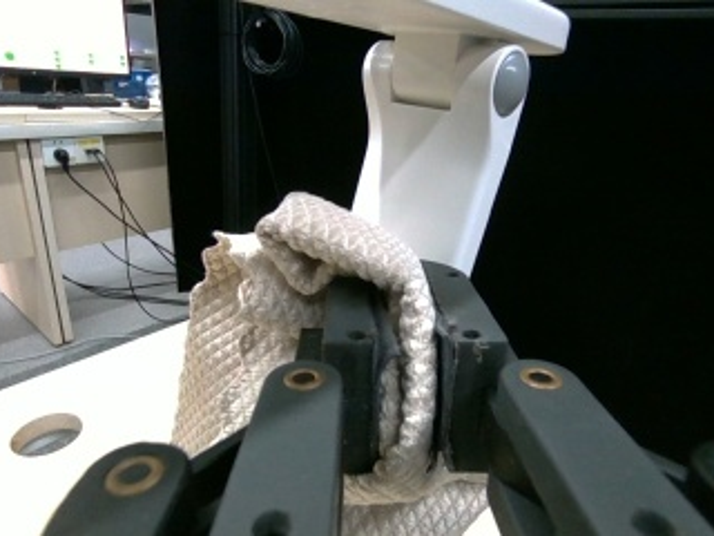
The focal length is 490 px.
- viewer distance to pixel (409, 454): 8.2 centimeters
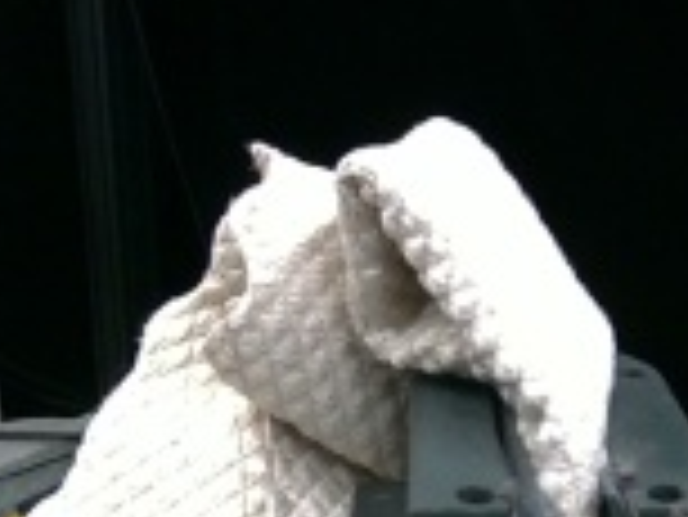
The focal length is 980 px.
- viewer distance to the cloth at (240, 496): 13.1 centimeters
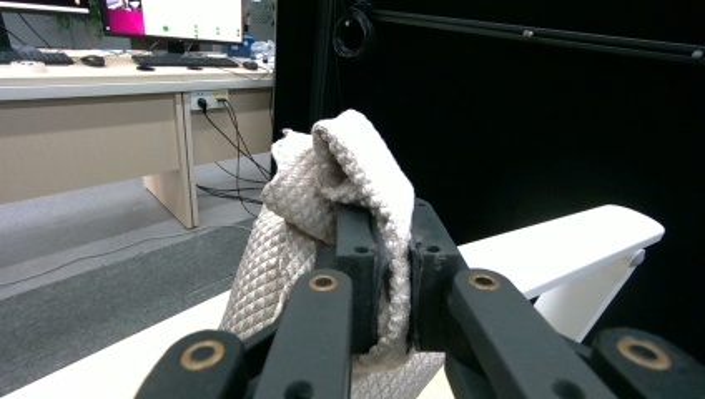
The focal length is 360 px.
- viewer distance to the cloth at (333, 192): 10.9 centimeters
